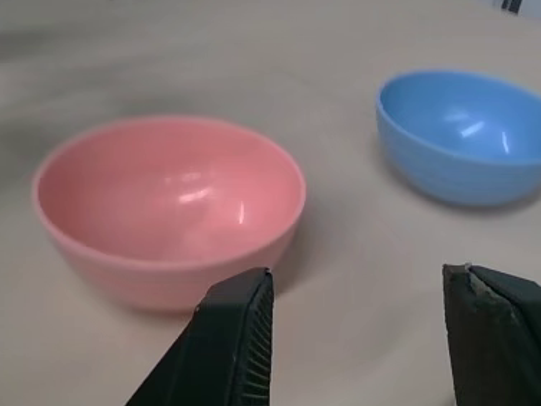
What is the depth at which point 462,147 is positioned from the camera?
0.41 m

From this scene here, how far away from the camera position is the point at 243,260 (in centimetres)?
25.1

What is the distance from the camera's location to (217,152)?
339mm

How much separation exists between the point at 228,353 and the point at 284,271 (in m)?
0.24

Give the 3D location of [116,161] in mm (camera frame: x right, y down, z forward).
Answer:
(-85, -23, 320)

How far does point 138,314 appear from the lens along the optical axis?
0.28 m

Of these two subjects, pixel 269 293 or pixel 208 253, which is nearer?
pixel 269 293

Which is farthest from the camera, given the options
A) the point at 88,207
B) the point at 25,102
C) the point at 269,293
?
the point at 25,102

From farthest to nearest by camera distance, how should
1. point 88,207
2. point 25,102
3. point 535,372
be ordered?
point 25,102, point 88,207, point 535,372

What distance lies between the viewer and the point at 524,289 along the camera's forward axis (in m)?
0.08

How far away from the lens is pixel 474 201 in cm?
35.1

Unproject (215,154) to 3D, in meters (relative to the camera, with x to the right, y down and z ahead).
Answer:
(-0.032, -0.029, 0.340)

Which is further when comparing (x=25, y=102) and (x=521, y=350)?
(x=25, y=102)

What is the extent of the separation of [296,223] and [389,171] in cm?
14.7

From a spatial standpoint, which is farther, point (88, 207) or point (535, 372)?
point (88, 207)

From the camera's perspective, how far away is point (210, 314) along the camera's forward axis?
7.6 cm

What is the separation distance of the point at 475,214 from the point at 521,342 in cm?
31.6

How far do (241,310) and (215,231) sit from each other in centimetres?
25.8

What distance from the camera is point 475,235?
0.34 m

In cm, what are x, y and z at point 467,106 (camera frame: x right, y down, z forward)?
(14.9, -7.3, 42.3)

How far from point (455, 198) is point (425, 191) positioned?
20 millimetres

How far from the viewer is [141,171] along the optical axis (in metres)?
0.33

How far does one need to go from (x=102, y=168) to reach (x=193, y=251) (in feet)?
0.22
